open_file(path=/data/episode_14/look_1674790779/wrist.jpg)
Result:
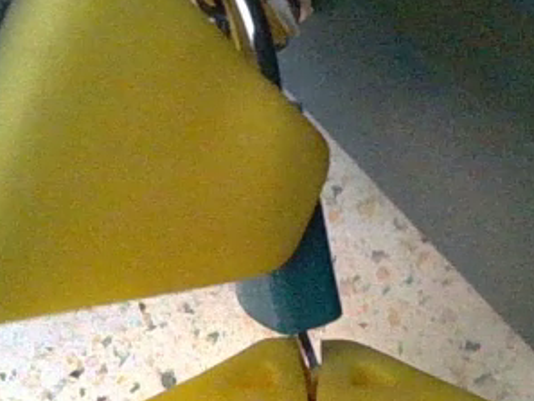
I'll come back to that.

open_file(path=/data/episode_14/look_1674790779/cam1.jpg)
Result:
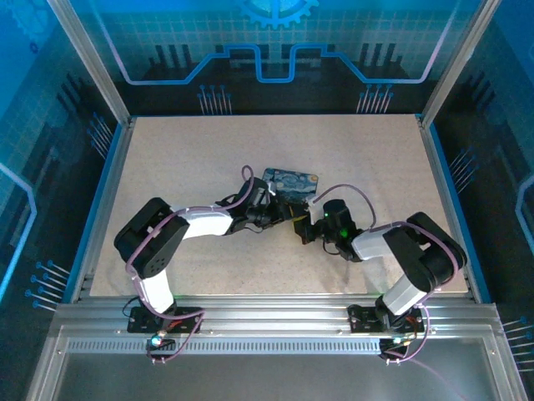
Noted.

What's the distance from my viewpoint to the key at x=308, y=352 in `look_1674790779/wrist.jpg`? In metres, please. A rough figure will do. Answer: 0.09m
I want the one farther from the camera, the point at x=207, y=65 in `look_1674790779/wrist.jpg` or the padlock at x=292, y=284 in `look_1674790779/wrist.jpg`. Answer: The padlock at x=292, y=284 in `look_1674790779/wrist.jpg`
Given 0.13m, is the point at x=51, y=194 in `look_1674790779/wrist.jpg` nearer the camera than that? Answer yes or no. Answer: Yes
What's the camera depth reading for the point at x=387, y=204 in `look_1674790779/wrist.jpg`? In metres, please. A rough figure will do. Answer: 0.14m
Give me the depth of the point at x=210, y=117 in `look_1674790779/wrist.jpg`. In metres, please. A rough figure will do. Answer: 0.06m
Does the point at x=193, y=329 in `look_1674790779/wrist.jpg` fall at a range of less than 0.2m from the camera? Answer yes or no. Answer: Yes
